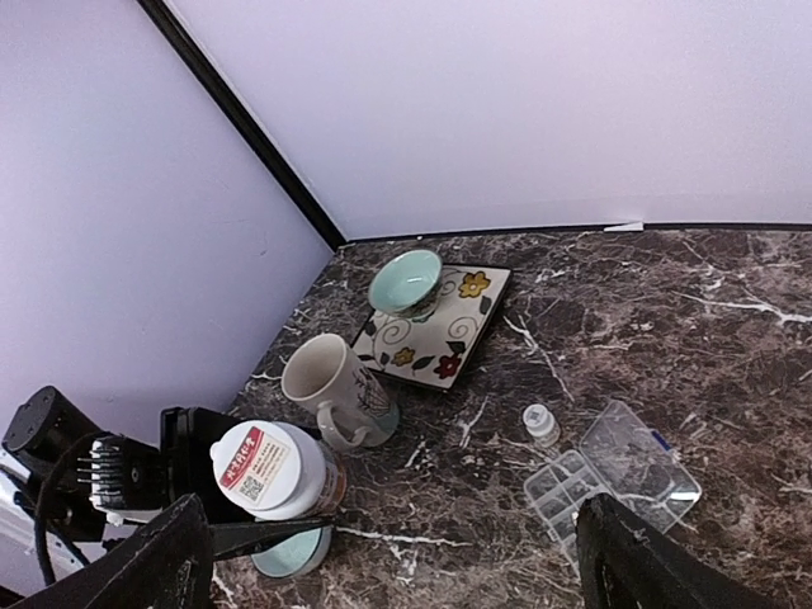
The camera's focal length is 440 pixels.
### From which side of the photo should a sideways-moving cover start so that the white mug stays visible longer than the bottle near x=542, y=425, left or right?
right

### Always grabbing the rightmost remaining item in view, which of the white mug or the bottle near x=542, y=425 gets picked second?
the white mug

